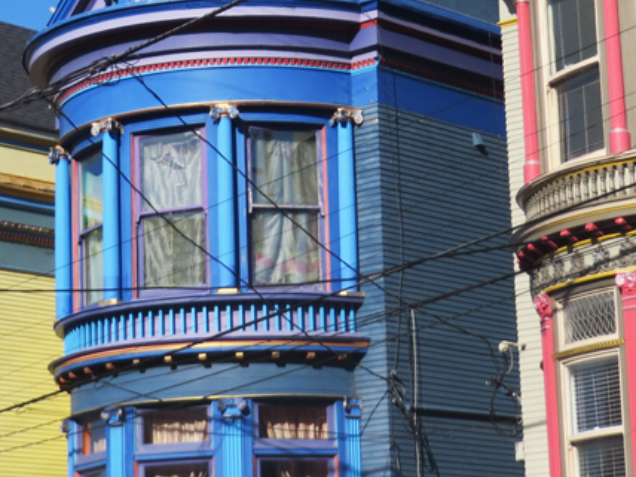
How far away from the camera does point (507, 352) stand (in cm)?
2790

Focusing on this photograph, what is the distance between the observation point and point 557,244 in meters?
21.3

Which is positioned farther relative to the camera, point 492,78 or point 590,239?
point 492,78

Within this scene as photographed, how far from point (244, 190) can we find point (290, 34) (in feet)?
7.73

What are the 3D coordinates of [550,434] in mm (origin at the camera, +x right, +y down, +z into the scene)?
(2507, 2117, 21441)

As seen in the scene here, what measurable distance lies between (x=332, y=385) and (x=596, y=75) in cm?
714

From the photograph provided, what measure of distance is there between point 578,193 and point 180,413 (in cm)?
787

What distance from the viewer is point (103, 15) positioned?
27341 millimetres

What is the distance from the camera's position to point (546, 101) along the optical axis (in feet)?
71.7

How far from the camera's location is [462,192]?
2861 cm

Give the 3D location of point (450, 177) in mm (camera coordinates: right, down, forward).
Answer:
(1922, -885, 28464)

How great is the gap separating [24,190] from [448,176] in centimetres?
968

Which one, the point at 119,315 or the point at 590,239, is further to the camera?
the point at 119,315

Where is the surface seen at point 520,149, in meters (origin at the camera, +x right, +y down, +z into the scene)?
(2.36, -1.04, 22.99)

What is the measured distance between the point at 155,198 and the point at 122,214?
521 millimetres

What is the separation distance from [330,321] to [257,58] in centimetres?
378

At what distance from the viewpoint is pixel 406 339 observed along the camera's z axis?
27112mm

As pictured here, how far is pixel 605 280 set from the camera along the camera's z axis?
2077cm

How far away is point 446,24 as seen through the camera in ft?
93.5

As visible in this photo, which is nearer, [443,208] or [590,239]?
[590,239]

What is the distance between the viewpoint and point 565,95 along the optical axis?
21720 millimetres
